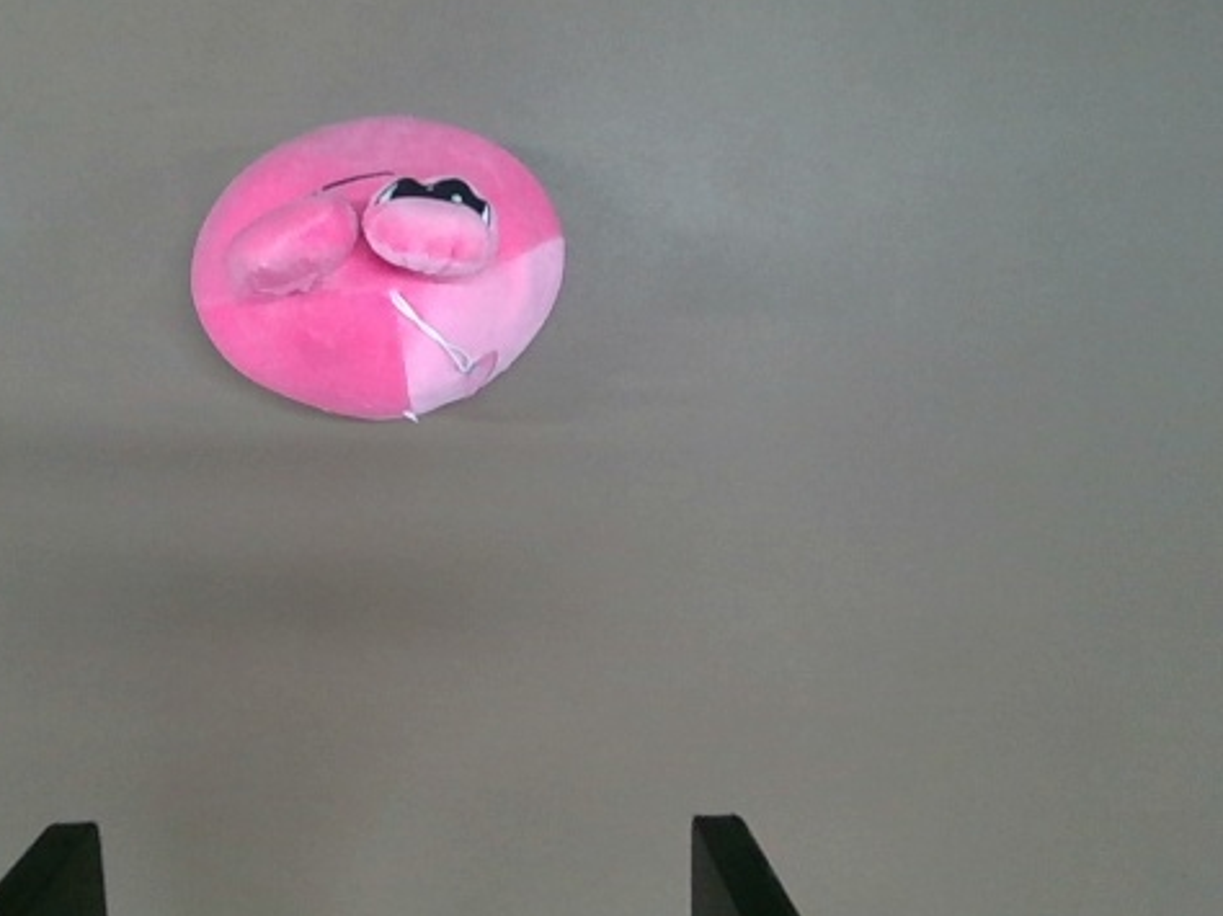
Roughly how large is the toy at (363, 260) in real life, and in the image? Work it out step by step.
Actual size: about 17.0 cm
Opposite edges: (216, 201), (537, 329)
Size in pixels = sqrt((537 - 216)^2 + (329 - 201)^2) = 346 px
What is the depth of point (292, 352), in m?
0.474
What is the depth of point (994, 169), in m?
0.556
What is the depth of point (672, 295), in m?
0.577
